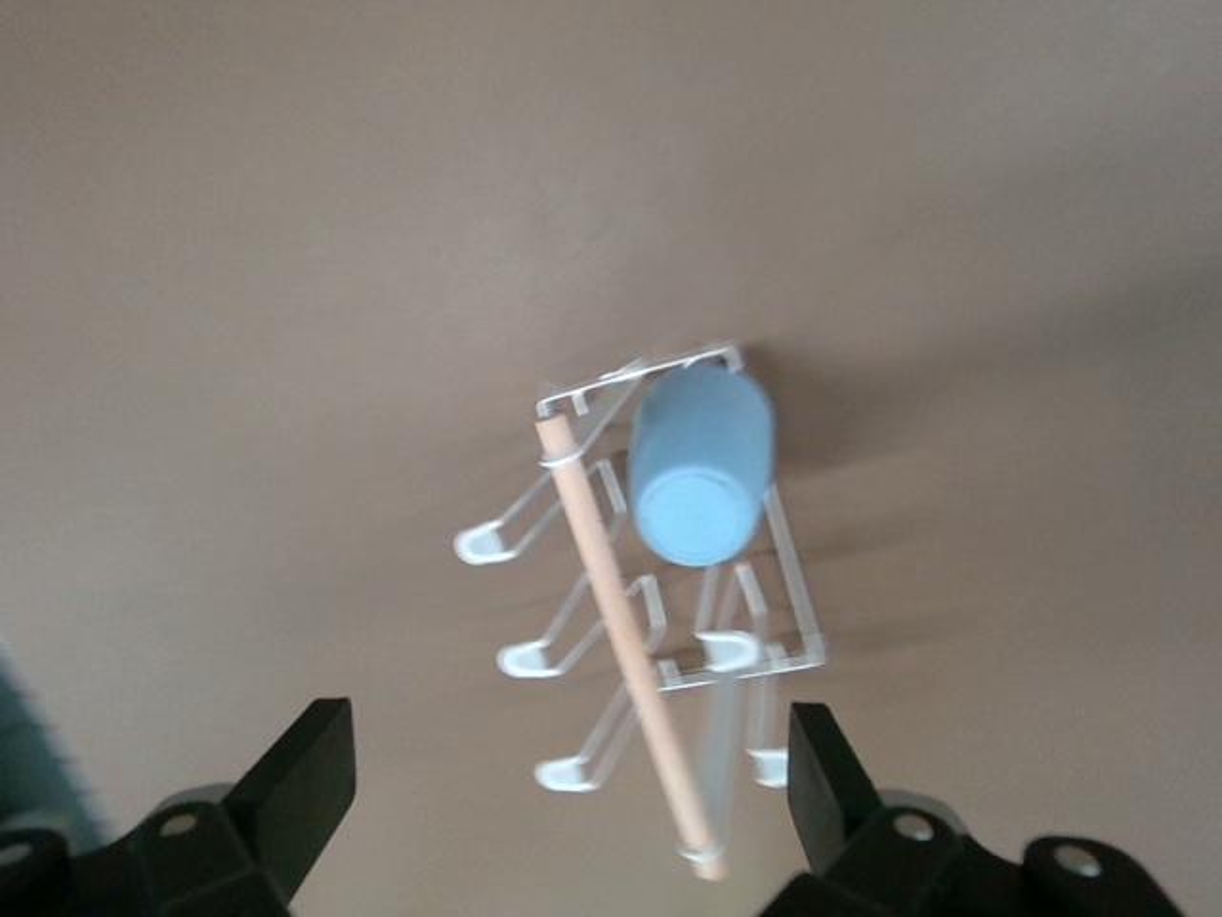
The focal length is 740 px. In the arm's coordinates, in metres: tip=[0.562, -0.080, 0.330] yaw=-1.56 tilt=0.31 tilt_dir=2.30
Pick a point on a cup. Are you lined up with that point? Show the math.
Cup: at (701, 469)
Where the gripper would land: (684, 496)
Gap right in the picture ≈ 0.008 m
Gap up in the picture ≈ 0.013 m
Picture right, in the arm's axes = (cos(yaw), sin(yaw)) = (cos(-1.56), sin(-1.56)) = (0.011, -1.000)
Picture up, in the arm's axes = (-sin(yaw), cos(yaw)) = (1.000, 0.011)
Move = gap right * picture right + gap up * picture up = 0.008 * (0.011, -1.000) + 0.013 * (1.000, 0.011) = (0.013, -0.008) m
New position = tip + move = (0.562, -0.080) + (0.013, -0.008) = (0.575, -0.088) m
Distance to move = sqrt(0.013^2 + (-0.008)^2) = 0.015 m
Lined up (within 0.02 m)? 0.015 < 0.02, so yes
